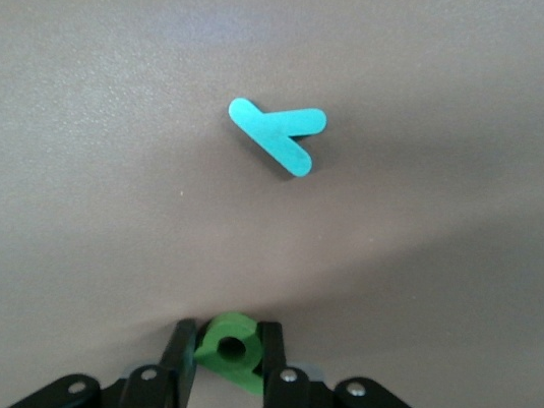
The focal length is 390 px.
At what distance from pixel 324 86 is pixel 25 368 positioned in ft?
0.544

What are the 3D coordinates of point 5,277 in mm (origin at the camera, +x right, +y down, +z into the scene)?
(-106, 29, 152)

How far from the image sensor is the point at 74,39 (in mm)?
135

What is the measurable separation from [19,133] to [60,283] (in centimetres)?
5.9

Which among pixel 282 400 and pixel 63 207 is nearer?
pixel 282 400

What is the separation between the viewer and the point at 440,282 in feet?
0.505

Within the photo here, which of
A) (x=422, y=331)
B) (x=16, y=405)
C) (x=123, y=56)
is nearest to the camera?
(x=16, y=405)

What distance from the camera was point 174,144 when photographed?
0.142 meters

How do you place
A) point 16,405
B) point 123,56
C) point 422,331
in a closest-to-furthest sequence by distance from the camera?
point 16,405, point 123,56, point 422,331

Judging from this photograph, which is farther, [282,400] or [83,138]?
[83,138]

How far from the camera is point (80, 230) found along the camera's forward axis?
148 millimetres

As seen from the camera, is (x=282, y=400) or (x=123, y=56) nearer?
(x=282, y=400)

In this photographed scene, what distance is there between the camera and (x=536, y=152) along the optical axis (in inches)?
5.67

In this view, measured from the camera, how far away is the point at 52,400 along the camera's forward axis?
10.2 cm

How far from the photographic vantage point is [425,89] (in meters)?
0.139

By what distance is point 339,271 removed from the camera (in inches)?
6.01

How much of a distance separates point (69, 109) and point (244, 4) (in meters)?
0.073

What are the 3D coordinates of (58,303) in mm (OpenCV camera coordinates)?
(-86, 40, 154)

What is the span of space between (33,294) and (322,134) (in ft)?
0.427

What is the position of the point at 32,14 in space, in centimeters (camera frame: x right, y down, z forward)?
(-8.4, -6.6, 13.3)

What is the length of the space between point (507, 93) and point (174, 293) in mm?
143

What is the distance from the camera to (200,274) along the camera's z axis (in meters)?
0.153

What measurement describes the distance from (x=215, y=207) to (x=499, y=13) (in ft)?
0.390
